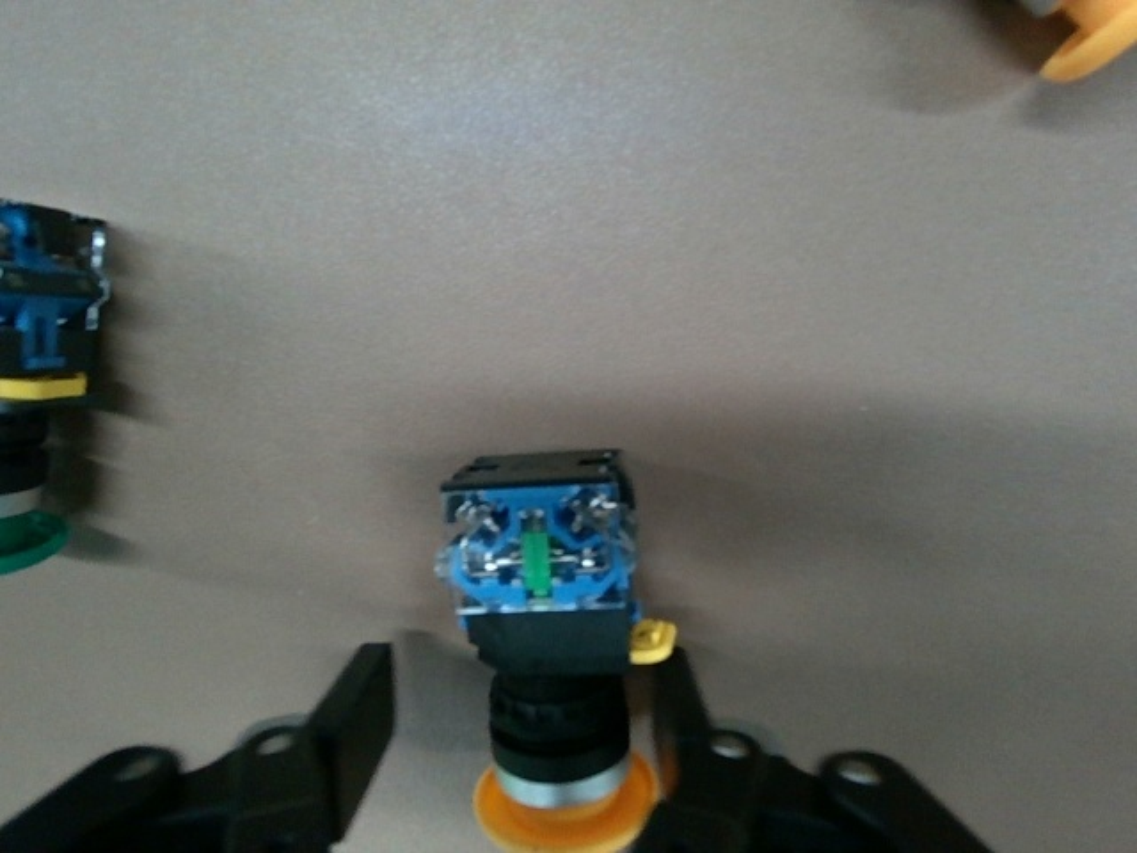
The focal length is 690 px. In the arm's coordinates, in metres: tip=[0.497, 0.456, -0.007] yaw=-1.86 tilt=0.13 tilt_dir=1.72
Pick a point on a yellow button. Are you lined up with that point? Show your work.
Yellow button: pixel (537, 567)
Going straight down, the gripper lands at: (527, 679)
Gap right in the picture: about 0.009 m
Gap up in the picture: about 0.042 m
Picture right, in the arm's axes = (cos(yaw), sin(yaw)) = (cos(-1.86), sin(-1.86)) = (-0.285, -0.958)
Picture up, in the arm's axes = (-sin(yaw), cos(yaw)) = (0.958, -0.285)
Move = gap right * picture right + gap up * picture up = 0.009 * (-0.285, -0.958) + 0.042 * (0.958, -0.285) = (0.038, -0.021) m
New position = tip + move = (0.497, 0.456) + (0.038, -0.021) = (0.535, 0.435) m
Distance to move = sqrt(0.038^2 + (-0.021)^2) = 0.043 m
Lined up (within 0.02 m)? 0.043 >= 0.02, so no
